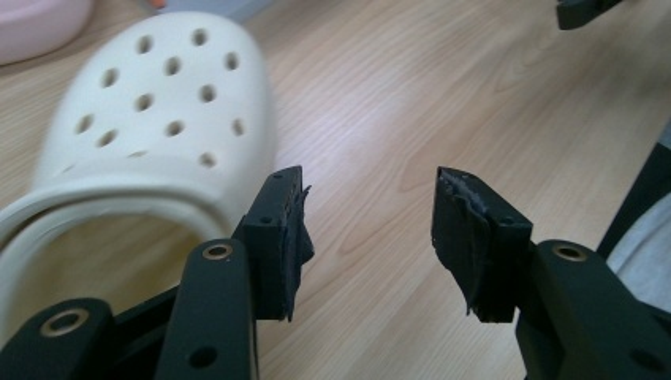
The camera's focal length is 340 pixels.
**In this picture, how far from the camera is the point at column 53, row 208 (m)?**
approx. 0.10 m

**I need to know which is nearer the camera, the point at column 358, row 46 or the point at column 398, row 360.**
the point at column 398, row 360

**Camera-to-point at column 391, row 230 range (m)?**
approx. 0.21 m

